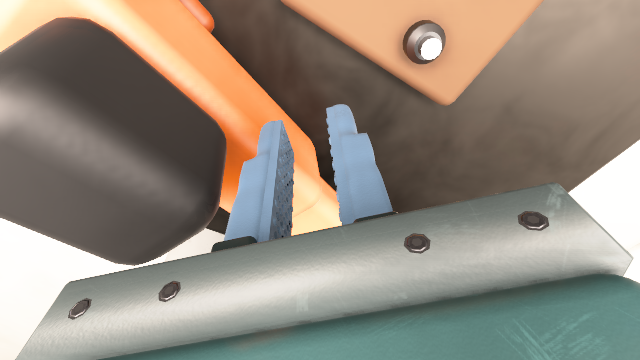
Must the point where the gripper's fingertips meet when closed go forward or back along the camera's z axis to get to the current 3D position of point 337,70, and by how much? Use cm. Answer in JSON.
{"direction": "forward", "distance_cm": 7.6}

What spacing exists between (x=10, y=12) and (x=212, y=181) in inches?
3.77

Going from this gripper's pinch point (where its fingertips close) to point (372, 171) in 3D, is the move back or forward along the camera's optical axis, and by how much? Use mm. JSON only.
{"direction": "back", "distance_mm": 52}

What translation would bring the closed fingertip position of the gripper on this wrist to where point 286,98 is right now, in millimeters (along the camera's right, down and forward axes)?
(-20, -38, 87)

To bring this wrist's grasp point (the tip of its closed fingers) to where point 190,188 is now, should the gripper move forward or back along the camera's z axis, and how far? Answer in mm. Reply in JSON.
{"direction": "back", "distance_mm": 40}

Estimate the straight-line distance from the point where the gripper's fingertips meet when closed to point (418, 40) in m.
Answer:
0.091

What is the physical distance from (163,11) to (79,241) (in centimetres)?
10.9

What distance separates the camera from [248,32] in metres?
0.209

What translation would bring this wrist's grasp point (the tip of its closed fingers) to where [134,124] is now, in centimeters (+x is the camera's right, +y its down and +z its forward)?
(-5.4, 0.5, -4.9)

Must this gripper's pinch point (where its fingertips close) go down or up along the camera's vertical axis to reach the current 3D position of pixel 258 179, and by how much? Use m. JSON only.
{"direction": "down", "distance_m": 0.023}

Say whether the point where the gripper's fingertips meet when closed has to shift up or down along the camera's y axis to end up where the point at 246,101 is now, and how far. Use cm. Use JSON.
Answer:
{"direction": "up", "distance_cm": 2.1}

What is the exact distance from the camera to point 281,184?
0.114m

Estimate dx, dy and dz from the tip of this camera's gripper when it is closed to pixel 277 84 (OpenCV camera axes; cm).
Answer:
(-2.6, -4.6, 8.0)

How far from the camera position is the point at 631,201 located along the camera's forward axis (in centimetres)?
151.2

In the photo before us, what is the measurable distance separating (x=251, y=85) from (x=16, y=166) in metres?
0.131

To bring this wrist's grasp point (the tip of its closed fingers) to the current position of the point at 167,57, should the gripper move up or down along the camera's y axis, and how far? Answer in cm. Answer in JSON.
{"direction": "up", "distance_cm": 3.0}

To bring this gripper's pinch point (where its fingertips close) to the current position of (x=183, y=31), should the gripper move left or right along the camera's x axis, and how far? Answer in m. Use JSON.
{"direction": "left", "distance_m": 0.063}

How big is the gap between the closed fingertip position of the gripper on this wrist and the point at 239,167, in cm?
5.2

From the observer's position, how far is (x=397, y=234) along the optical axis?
0.062 metres

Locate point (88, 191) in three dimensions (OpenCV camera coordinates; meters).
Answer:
(-0.069, 0.003, 0.095)
